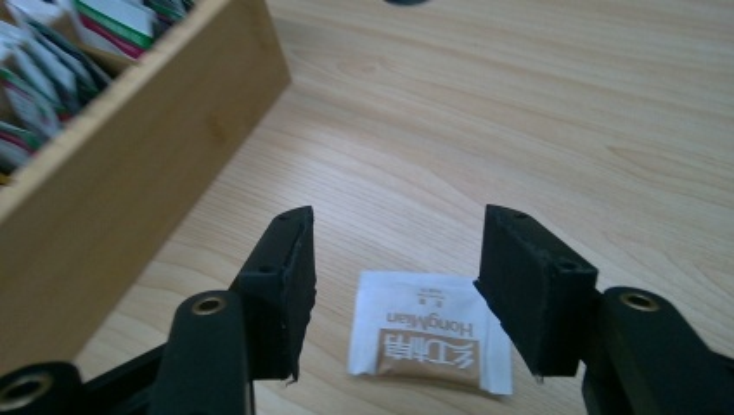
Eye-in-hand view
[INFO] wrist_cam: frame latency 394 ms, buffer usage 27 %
Prompt: Nearer to camera: the spot at (101, 163), or the spot at (167, 153)?
Response: The spot at (101, 163).

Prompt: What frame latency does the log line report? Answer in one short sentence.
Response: The frame latency is 394 ms.

Prompt: Which one's further back, the spot at (148, 80) or the spot at (710, 184)?
Response: The more distant is the spot at (710, 184).

Prompt: depth from camera for the box wall seen at (130, 173)
Response: Around 6.8 in.

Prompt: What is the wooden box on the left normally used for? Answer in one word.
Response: Storage

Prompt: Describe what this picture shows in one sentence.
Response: Two black gripper fingers are open over a small white and brown packet on a light wood-grain surface, with a wooden box full of packets at the upper left.

Prompt: depth check: the spot at (123, 73) vs the spot at (47, 194), which is farther
Response: The spot at (123, 73) is the farther one.

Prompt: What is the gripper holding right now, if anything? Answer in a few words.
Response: Nothing, it's empty.

